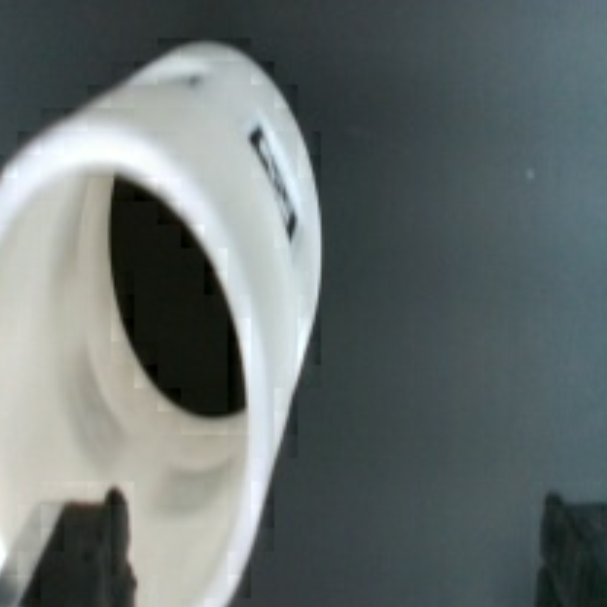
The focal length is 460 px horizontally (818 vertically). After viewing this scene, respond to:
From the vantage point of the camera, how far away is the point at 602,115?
180 millimetres

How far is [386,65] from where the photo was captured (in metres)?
0.177

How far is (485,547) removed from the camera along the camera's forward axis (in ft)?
0.668

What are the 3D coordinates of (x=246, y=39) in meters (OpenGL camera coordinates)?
(-0.022, 0.057, -0.175)

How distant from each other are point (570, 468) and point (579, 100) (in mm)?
87

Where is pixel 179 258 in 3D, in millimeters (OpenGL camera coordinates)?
(-50, 10, -186)

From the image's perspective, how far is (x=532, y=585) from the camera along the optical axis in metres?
0.206

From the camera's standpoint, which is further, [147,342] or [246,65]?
[147,342]

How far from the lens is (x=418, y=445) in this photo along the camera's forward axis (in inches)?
7.77

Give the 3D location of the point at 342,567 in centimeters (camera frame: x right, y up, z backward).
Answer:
(1.7, -6.6, -20.5)

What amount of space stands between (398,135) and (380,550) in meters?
0.101

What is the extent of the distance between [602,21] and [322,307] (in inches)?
4.87

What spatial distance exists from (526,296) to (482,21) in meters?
0.065

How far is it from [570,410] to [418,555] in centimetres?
7.3

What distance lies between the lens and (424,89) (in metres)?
0.178

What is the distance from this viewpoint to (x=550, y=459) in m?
0.199

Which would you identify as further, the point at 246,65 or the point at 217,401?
the point at 217,401

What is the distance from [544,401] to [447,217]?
62 millimetres

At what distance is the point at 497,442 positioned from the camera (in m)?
0.197

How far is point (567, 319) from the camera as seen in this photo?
0.191 metres
